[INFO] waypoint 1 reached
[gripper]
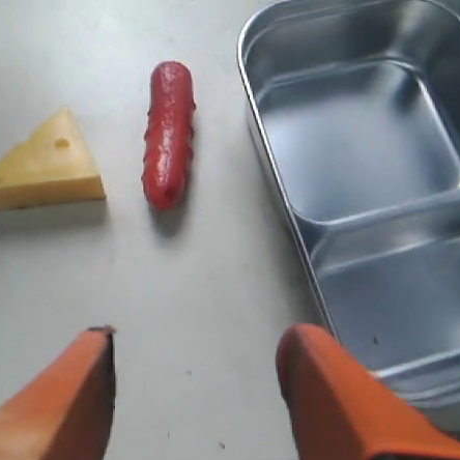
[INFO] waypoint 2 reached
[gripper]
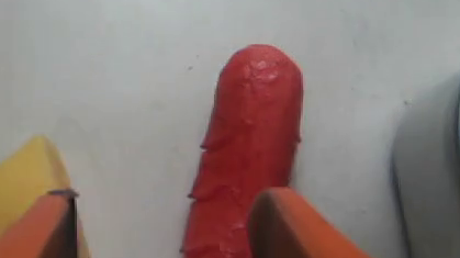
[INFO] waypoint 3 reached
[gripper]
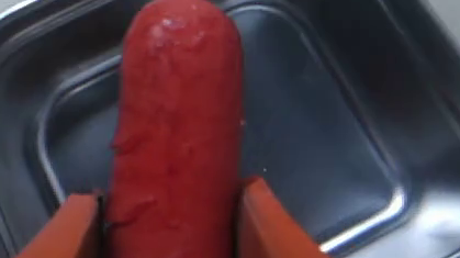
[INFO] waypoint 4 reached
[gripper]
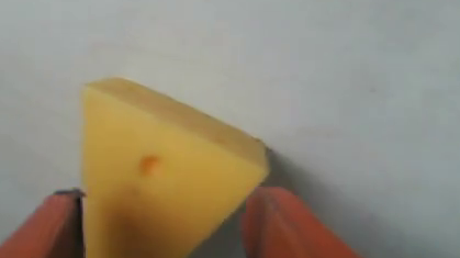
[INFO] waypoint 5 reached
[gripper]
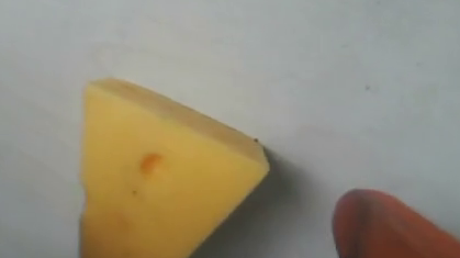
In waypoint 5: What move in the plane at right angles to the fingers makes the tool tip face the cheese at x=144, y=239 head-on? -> About 0.3 in to the left and 0.6 in down.
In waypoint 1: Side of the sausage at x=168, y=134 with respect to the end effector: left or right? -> My answer: left.
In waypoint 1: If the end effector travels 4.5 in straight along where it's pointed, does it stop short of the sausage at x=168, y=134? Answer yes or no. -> Yes
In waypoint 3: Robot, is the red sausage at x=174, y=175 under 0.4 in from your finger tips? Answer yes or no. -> No
